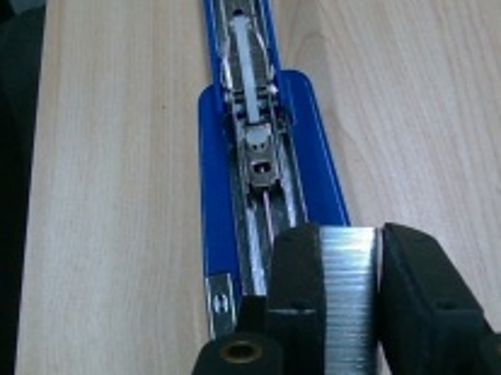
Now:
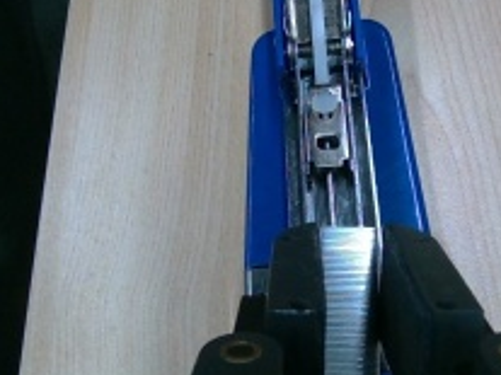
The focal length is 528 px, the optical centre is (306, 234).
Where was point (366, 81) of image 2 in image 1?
[292, 118]
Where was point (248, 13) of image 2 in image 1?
[193, 71]
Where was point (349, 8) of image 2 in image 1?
[272, 62]
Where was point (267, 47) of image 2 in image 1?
[210, 97]
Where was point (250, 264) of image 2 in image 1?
[207, 275]
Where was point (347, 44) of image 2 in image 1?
[272, 90]
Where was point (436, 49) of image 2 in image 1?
[350, 89]
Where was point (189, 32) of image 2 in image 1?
[145, 90]
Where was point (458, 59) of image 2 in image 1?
[368, 96]
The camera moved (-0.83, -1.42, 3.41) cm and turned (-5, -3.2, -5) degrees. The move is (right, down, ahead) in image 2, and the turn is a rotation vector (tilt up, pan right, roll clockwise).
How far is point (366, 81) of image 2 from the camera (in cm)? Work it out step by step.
In image 1: (292, 118)
Lens distortion: small
Corrected for the turn = (292, 118) rotated by (5, 3.2, 5) degrees = (334, 69)
Disparity in x = 334 - 366 = -32 px
Pixels from centre = 334 - 306 = 28 px
Depth = (focal length · move right - pixels from centre · move ahead) / disparity = (528 · (-0.83) - 28 · 3.41) / (-32) = (-438.24 - 95.48) / (-32) = -533.72 / (-32) = 16.7 cm
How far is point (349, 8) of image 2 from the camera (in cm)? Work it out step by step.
In image 1: (272, 62)
Lens distortion: small
Corrected for the turn = (272, 62) rotated by (5, 3.2, 5) degrees = (319, 9)
Disparity in x = 319 - 349 = -30 px
Pixels from centre = 319 - 306 = 13 px
Depth = (focal length · move right - pixels from centre · move ahead) / disparity = (528 · (-0.83) - 13 · 3.41) / (-30) = (-438.24 - 44.33) / (-30) = -482.57 / (-30) = 16.1 cm
